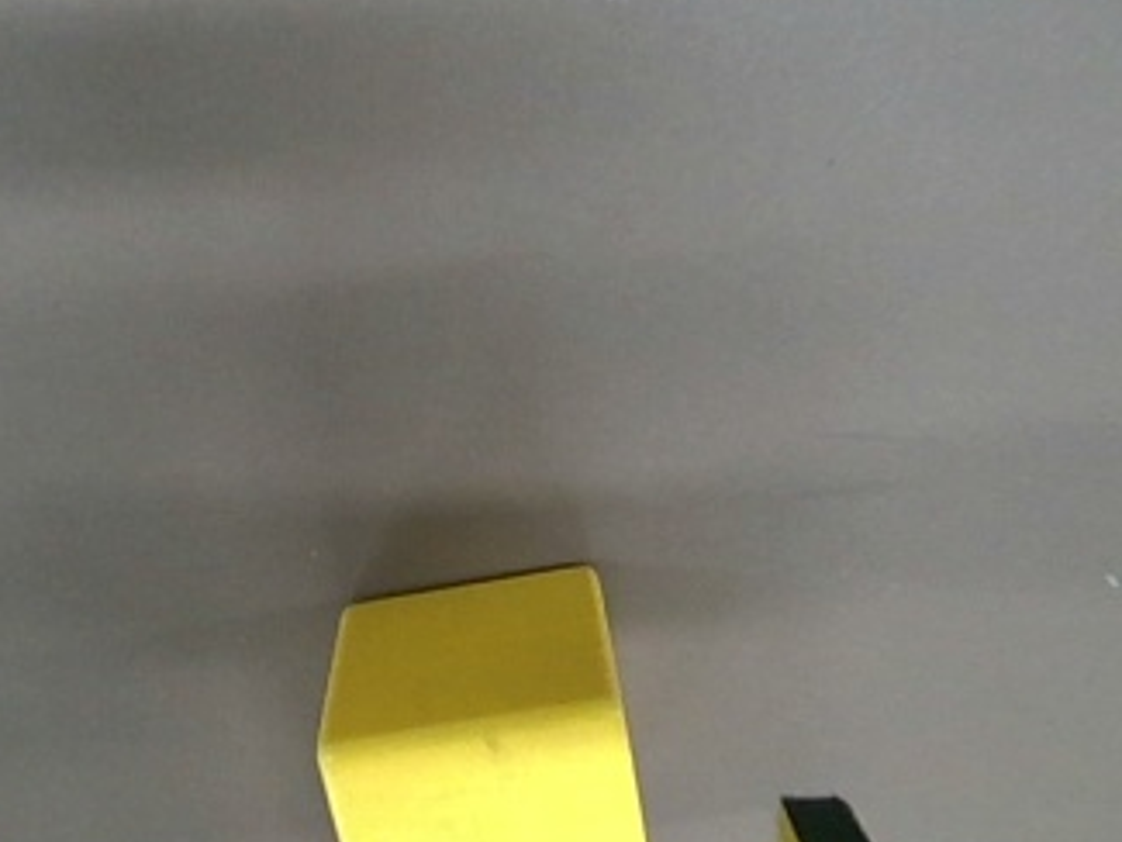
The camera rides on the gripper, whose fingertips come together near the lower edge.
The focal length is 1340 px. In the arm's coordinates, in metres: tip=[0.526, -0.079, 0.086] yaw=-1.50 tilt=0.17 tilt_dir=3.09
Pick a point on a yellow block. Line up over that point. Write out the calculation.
Yellow block: pixel (478, 764)
Spot straight below the gripper: (421, 516)
Offset right in the image ≈ 0.011 m
Offset up in the image ≈ -0.021 m
Image right, in the arm's axes = (cos(yaw), sin(yaw)) = (cos(-1.50), sin(-1.50)) = (0.071, -0.997)
Image up, in the arm's axes = (-sin(yaw), cos(yaw)) = (0.997, 0.071)
Move = offset right * image right + offset up * image up = 0.011 * (0.071, -0.997) + (-0.021) * (0.997, 0.071) = (-0.020, -0.012) m
Target = tip + move = (0.526, -0.079) + (-0.020, -0.012) = (0.506, -0.091) m
Length of the move = sqrt((-0.020)^2 + (-0.012)^2) = 0.023 m
Lined up before moving (within 0.02 m)? 0.023 >= 0.02, so no
